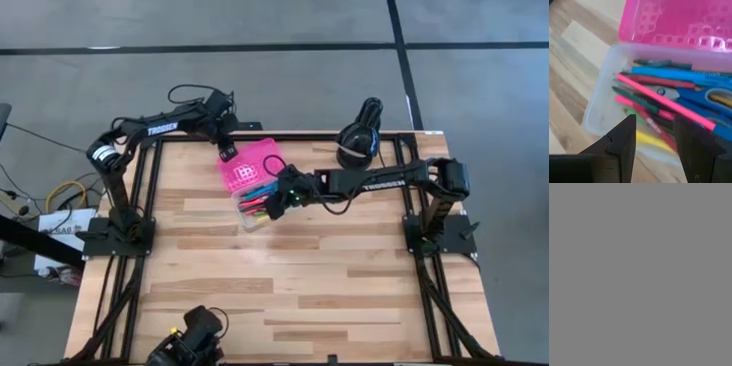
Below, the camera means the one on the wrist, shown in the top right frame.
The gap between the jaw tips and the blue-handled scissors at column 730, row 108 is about 111 mm.
